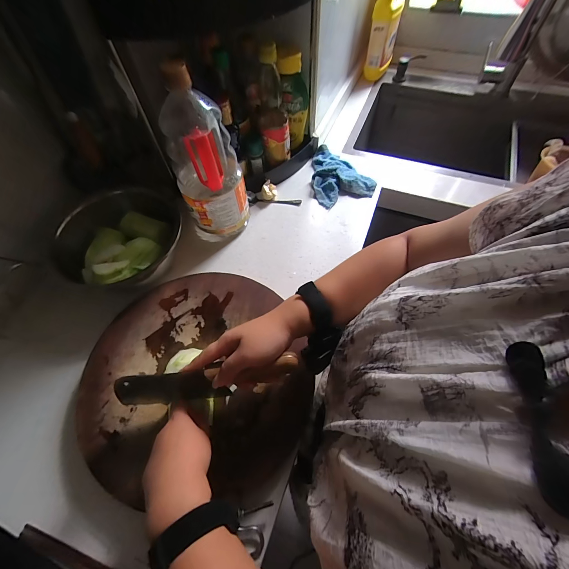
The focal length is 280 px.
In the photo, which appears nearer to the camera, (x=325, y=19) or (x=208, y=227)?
(x=208, y=227)

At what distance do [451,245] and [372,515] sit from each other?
244 millimetres

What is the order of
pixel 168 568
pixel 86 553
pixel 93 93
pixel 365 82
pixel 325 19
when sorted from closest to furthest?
pixel 168 568, pixel 86 553, pixel 93 93, pixel 325 19, pixel 365 82

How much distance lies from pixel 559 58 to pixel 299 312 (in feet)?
3.50

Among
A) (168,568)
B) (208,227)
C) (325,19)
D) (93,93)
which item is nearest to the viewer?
(168,568)

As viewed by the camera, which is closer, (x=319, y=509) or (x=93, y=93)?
(x=319, y=509)

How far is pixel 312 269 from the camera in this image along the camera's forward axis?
55.2 cm

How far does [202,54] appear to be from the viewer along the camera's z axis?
50.8cm

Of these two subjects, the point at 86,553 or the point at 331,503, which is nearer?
the point at 331,503

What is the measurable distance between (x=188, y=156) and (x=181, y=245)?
18.6 cm

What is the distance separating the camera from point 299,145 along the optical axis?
0.68 meters

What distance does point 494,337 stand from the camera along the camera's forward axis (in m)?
0.18

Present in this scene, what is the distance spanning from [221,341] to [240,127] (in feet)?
1.47

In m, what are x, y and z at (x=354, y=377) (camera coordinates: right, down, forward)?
(0.067, 0.089, 0.268)

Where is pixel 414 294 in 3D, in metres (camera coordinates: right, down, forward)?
(0.114, 0.009, 0.248)

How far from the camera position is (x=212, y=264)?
569 millimetres

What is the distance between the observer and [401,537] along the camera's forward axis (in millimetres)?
166

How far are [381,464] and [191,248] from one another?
508 millimetres

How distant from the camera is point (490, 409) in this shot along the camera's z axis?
0.16 meters

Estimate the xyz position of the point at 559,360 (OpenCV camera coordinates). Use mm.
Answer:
(147, 40, 150)

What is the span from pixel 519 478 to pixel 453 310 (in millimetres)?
106

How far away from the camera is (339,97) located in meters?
0.80

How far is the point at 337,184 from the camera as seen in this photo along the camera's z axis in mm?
644
